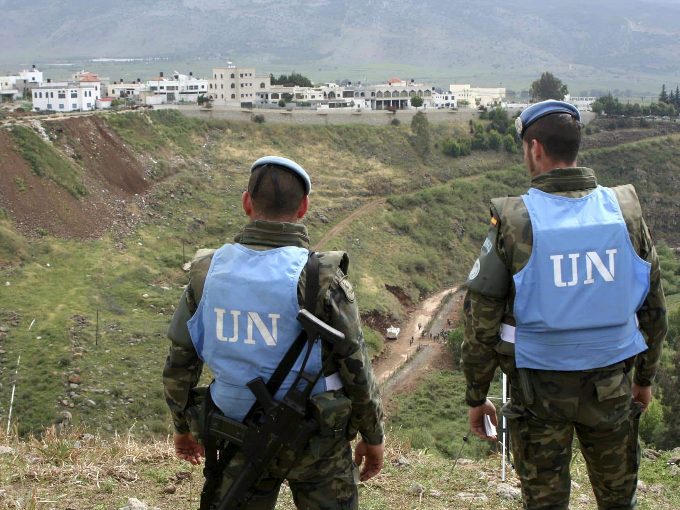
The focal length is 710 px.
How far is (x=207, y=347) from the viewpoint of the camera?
2.79m

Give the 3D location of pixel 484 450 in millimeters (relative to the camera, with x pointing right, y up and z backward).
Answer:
(2558, -3458, -12568)

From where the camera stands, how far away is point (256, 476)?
2717mm

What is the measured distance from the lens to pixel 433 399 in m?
19.4

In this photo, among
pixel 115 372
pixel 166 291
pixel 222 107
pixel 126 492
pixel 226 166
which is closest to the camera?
pixel 126 492

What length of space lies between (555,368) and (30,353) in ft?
50.4

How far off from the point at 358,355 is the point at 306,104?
155 feet

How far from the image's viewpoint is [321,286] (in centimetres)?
269

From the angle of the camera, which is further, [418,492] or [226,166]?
[226,166]

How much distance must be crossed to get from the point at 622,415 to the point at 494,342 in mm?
584

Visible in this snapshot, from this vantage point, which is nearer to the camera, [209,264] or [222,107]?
[209,264]

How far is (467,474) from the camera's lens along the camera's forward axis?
4.70m

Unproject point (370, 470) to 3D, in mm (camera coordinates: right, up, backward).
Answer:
(126, -885, -2914)

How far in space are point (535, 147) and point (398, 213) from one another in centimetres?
3283

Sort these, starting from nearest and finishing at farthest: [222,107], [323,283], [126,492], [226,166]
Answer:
[323,283] → [126,492] → [226,166] → [222,107]

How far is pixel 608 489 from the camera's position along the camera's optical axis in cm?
296

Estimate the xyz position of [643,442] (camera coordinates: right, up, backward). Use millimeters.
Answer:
(4986, -3074, -11621)

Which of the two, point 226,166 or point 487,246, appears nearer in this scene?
point 487,246

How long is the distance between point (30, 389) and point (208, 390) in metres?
13.2

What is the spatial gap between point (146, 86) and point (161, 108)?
45.7 ft

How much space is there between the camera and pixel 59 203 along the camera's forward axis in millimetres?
25227

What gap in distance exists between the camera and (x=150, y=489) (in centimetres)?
422

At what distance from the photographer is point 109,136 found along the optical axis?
106ft
